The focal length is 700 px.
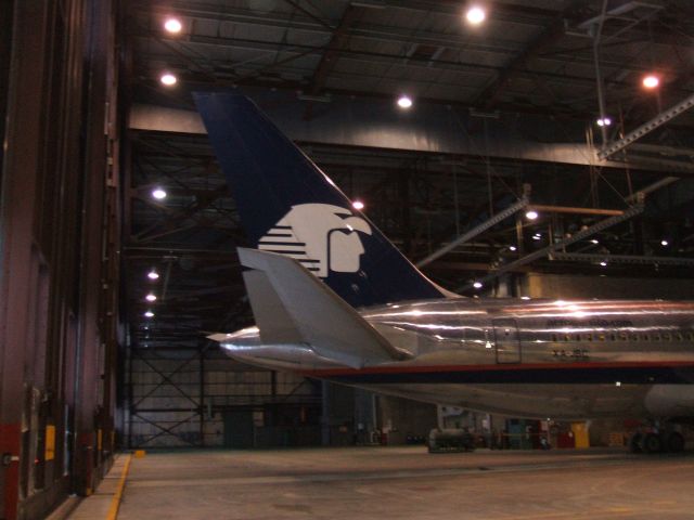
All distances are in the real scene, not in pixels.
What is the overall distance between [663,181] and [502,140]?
20.8 feet

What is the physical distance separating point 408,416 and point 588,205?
23503 millimetres

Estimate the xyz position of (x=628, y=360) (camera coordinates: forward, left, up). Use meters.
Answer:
(17.45, -6.97, -2.48)

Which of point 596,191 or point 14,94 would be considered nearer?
point 14,94

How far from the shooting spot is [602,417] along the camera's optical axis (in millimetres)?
18125

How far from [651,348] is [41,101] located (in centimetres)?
1549

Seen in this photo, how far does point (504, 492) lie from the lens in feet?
38.4

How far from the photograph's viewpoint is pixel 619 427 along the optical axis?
107 ft

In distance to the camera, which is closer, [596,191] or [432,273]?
[596,191]

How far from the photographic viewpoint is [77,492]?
12672 millimetres

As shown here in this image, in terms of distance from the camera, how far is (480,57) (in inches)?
859

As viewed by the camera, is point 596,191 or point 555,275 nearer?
point 596,191

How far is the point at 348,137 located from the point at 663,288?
22110 mm

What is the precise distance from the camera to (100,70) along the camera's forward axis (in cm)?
1499

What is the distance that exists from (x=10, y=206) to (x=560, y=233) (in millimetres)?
26864

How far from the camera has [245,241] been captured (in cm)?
3356

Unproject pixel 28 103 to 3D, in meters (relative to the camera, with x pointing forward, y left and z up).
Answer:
(7.16, 3.23, 1.59)

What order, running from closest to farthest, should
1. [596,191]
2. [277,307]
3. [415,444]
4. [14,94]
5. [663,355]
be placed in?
1. [14,94]
2. [277,307]
3. [663,355]
4. [596,191]
5. [415,444]

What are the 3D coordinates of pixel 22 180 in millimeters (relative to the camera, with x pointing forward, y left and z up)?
(7055, 3251, 798)

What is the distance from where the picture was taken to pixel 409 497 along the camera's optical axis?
11.3 m

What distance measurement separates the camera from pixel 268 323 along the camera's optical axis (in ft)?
42.6

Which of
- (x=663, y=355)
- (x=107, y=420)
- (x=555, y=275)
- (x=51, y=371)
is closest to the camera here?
(x=51, y=371)

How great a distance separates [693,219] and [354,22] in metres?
22.6
